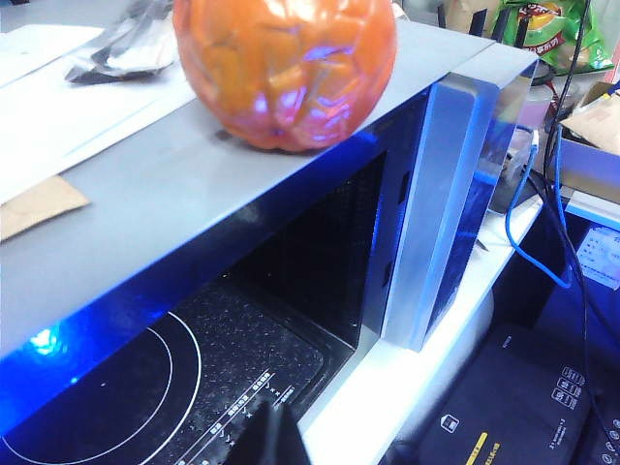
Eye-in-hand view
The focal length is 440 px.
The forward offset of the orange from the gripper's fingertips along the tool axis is 7.1 centimetres.
